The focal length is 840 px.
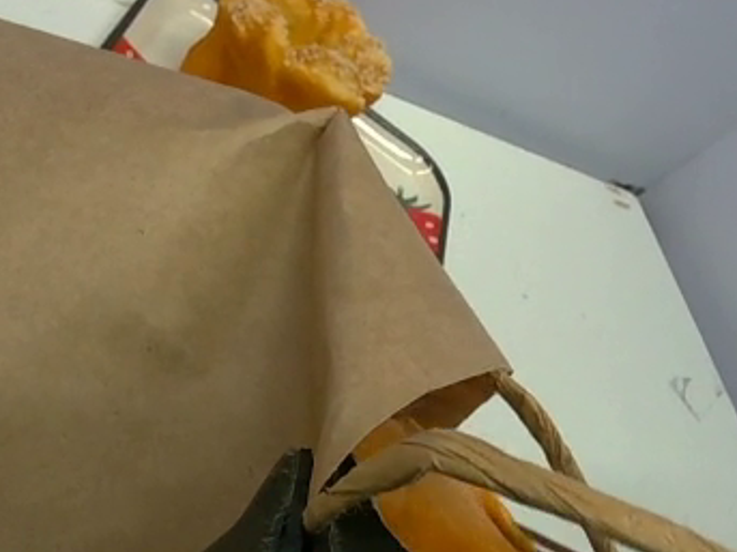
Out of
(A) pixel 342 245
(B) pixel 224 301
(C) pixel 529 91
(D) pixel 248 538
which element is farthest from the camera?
(C) pixel 529 91

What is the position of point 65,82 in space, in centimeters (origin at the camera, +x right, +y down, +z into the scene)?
(-7.4, -4.7, 20.7)

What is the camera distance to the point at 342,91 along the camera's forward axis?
514 millimetres

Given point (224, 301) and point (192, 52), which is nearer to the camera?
point (224, 301)

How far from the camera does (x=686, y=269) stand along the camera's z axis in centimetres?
94.0

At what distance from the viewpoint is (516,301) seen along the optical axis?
0.672 m

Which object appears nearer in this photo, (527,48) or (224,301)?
(224,301)

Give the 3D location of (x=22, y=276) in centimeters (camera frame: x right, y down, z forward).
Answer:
(-7.2, 0.0, 17.6)

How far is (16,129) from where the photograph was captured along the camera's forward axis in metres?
0.195

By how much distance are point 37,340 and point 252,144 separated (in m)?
0.067

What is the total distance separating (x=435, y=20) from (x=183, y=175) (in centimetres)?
54.6

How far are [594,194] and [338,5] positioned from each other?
423mm

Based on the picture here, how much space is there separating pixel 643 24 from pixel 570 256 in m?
0.216

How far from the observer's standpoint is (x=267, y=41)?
49.5 cm

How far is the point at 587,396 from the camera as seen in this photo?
2.171 feet

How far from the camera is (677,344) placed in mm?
818

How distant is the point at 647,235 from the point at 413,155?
36.9 centimetres

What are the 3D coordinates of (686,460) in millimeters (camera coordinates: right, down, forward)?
(272, 158, 703)

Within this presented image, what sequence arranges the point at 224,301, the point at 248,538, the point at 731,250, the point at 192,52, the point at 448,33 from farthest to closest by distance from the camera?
1. the point at 731,250
2. the point at 448,33
3. the point at 192,52
4. the point at 224,301
5. the point at 248,538

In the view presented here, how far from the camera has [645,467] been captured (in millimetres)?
658

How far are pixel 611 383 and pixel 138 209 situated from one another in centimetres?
57.6

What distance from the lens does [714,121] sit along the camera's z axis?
907mm

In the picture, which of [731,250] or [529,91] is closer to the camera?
[529,91]
